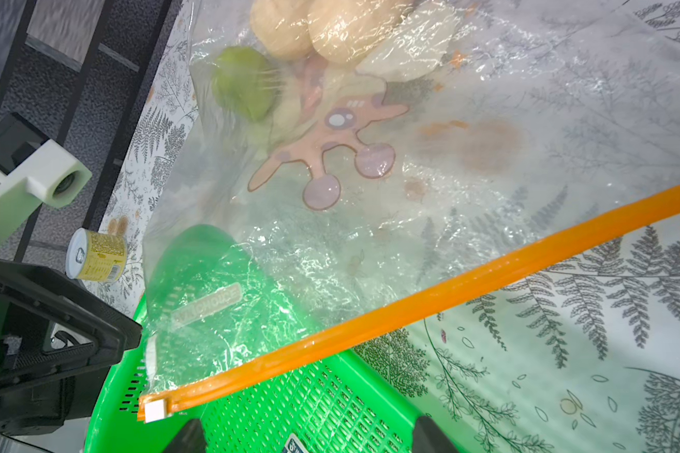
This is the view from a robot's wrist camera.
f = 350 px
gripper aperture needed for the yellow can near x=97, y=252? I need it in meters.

About 0.091 meters

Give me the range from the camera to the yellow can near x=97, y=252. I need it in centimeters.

About 52.3 centimeters

